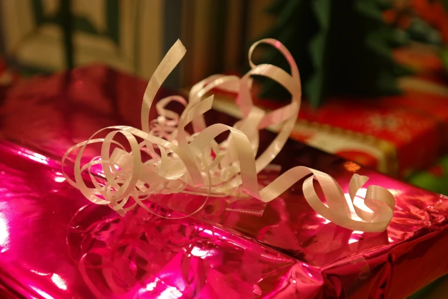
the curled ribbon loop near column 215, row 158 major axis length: 16.0 cm
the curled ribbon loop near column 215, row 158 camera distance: 40.0 cm
